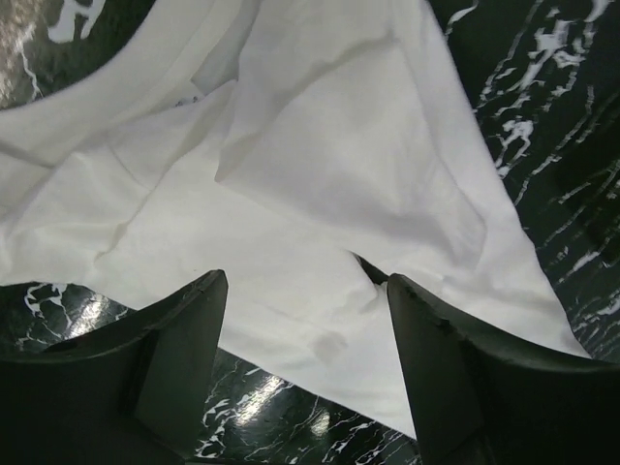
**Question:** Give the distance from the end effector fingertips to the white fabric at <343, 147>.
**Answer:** 0.093m

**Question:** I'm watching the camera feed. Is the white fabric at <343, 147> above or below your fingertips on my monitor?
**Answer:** above

